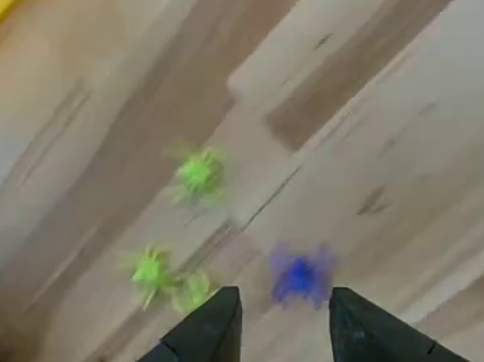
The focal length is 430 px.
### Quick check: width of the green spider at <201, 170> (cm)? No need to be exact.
2

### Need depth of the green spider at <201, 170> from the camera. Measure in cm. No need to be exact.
20

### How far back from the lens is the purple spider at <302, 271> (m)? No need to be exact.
0.19

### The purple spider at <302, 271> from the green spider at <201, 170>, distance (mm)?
65

